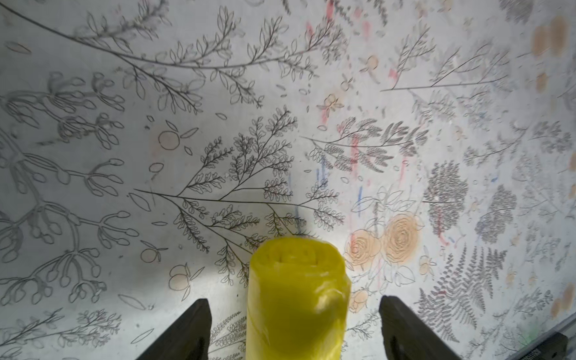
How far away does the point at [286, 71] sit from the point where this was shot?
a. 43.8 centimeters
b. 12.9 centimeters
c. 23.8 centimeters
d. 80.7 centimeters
b.
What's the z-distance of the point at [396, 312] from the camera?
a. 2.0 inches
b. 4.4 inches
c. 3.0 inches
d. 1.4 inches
c.
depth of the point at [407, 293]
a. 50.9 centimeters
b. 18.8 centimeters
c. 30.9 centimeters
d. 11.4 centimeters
b.
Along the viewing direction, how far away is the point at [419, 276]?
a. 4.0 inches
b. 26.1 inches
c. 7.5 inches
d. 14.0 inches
c.
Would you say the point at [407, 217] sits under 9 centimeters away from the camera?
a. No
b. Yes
a.
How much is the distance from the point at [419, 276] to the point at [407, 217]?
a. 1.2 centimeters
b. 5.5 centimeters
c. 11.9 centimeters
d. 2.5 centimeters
b.
